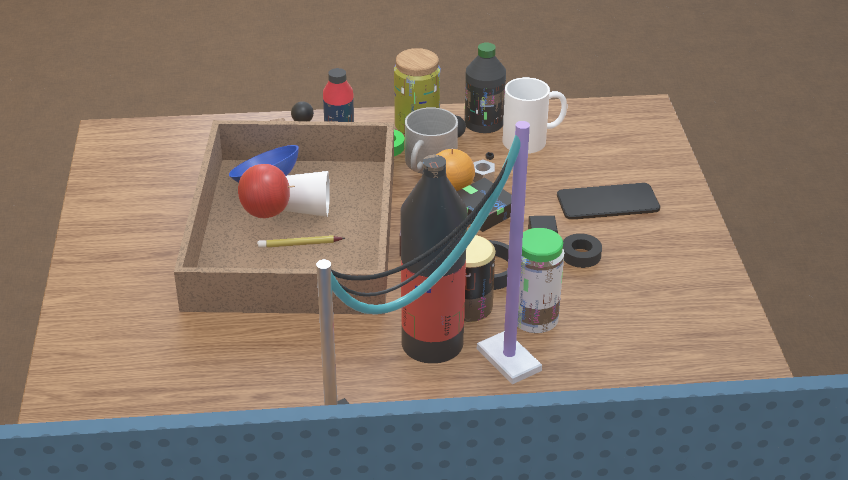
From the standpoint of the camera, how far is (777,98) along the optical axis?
3.662 metres

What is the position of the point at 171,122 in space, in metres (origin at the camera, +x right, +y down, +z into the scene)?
(-0.444, -0.207, 2.362)

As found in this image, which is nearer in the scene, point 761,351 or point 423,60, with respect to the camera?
point 761,351

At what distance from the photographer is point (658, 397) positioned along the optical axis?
1.401m

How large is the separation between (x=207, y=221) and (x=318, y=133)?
0.246 metres

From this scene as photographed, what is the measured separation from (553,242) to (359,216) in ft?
1.322

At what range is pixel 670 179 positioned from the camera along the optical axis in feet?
7.320

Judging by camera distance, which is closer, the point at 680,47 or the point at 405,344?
the point at 405,344

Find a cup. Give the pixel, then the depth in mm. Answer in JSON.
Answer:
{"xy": [309, 193], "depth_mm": 2094}

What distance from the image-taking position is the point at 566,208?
2.151 metres

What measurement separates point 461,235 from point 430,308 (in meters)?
0.118

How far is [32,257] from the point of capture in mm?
3096

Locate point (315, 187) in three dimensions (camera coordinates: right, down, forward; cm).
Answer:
(-16.9, -8.2, 209.4)

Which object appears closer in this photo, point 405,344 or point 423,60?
point 405,344

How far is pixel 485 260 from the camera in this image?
188.2 centimetres

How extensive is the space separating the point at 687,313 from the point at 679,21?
7.258ft

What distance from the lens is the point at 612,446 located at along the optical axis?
4.715ft

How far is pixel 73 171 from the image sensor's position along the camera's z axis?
2.242m
